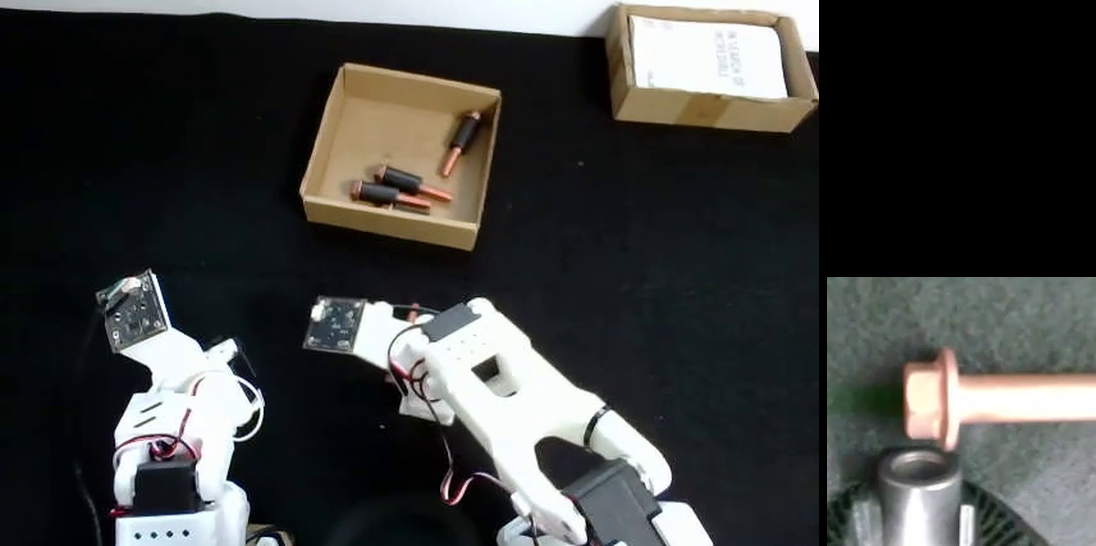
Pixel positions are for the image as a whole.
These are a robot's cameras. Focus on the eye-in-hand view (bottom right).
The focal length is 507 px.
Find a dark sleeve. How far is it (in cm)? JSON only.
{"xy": [920, 544], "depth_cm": 12.1}
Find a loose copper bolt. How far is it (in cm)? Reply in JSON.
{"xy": [1080, 397], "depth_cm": 12.5}
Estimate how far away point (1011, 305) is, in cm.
12.8
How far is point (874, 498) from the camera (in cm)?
12.6
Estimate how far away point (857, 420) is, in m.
0.134
